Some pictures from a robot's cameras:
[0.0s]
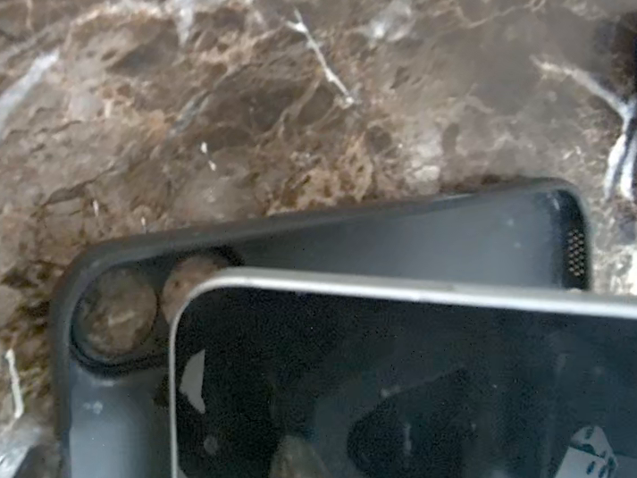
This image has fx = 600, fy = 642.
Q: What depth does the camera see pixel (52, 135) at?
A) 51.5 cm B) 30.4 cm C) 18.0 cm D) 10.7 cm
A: D
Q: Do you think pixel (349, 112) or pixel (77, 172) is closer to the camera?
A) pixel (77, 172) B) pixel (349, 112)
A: A
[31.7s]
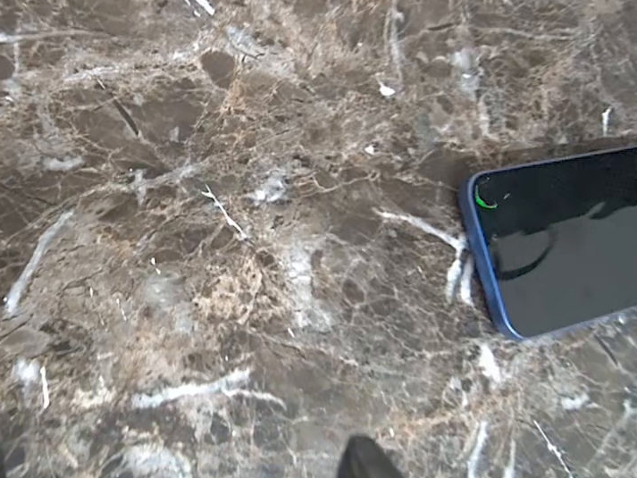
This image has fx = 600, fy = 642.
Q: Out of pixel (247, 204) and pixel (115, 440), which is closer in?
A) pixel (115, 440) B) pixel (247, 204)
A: A
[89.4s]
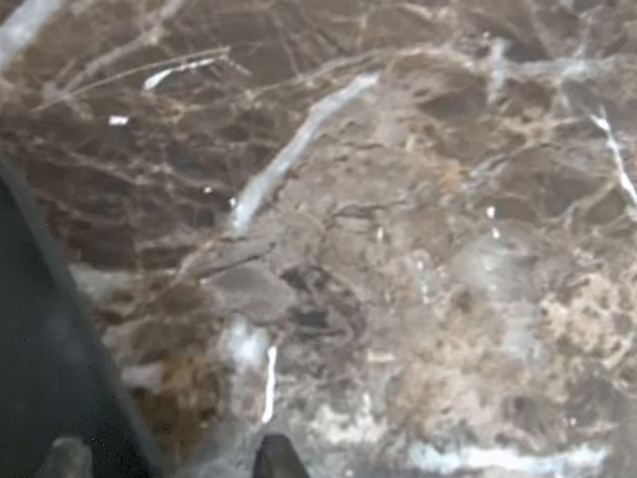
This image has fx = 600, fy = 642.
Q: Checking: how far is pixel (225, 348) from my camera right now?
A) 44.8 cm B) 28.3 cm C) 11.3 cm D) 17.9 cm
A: C
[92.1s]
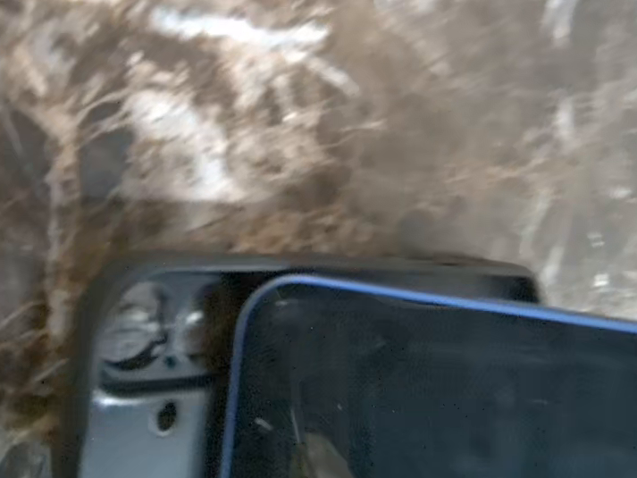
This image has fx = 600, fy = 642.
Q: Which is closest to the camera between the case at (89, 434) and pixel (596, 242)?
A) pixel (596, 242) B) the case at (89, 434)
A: B
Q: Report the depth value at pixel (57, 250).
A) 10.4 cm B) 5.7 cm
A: A
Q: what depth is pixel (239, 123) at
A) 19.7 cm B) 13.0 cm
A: B
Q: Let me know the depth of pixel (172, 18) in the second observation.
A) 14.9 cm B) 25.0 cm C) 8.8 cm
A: B
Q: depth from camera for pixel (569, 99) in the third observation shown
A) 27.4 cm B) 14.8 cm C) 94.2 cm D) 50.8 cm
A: B
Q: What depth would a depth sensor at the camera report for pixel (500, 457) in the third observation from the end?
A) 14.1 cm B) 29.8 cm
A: B
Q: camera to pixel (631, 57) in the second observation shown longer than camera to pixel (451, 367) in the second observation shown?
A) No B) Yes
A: B
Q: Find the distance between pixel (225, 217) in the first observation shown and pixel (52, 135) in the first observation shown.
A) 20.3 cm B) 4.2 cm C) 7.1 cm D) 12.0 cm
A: B
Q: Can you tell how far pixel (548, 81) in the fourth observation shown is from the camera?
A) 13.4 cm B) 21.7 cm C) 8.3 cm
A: B
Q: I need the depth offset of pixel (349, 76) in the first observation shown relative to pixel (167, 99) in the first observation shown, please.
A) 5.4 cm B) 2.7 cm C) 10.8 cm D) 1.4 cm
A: B
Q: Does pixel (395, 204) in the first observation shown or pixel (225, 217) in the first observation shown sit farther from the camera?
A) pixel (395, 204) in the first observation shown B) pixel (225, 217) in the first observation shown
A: A
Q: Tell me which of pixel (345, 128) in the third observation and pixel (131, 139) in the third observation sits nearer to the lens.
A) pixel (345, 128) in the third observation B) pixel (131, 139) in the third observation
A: B
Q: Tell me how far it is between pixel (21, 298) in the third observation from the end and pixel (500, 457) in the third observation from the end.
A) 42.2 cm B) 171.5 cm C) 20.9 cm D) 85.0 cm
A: C
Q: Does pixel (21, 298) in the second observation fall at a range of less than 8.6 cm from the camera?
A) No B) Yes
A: A
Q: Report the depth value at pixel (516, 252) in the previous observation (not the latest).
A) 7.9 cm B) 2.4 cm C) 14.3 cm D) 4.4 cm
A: C
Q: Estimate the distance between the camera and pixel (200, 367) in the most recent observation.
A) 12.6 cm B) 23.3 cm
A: A
